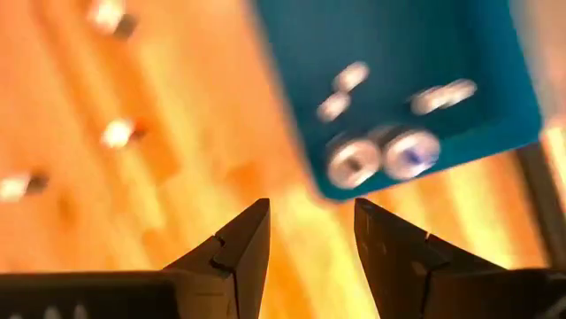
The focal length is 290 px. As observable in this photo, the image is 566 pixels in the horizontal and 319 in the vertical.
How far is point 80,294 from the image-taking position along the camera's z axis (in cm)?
3.5

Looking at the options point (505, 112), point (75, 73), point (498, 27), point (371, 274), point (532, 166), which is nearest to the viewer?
point (371, 274)

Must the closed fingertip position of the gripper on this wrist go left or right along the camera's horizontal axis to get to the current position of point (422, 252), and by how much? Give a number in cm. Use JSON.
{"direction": "right", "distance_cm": 2.0}

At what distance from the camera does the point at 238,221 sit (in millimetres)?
83

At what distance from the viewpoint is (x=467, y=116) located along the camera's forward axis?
0.270m

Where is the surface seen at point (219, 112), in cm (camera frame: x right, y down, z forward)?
(-6.9, -4.9, 29.9)

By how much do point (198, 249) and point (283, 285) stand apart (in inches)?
10.94

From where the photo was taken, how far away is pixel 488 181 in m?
0.279

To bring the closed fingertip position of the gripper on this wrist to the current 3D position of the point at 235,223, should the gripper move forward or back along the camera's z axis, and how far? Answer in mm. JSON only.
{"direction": "back", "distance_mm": 27}

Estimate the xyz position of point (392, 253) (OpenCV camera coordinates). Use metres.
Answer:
(0.027, 0.024, 0.074)

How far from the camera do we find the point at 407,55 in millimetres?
269

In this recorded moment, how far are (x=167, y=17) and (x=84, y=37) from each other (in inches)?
3.81

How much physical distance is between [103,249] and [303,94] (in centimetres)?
29.3

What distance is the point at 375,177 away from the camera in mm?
208

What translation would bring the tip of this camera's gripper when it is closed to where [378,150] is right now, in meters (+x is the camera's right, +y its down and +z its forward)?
(0.053, -0.026, 0.088)

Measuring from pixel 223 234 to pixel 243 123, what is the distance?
0.232 m

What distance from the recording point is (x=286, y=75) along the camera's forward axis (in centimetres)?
28.5

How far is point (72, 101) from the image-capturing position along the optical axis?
0.314m

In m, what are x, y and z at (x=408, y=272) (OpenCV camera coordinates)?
(0.028, 0.026, 0.067)

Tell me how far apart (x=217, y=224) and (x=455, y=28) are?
1.005ft

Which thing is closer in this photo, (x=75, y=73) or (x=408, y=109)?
(x=408, y=109)

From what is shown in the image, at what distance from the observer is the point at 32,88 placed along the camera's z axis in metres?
0.318

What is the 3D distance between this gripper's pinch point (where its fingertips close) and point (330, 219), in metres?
0.201

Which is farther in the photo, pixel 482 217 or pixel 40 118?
pixel 40 118

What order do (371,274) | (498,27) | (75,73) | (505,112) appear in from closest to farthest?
1. (371,274)
2. (498,27)
3. (505,112)
4. (75,73)

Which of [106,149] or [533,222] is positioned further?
[106,149]

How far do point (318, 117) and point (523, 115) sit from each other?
0.552ft
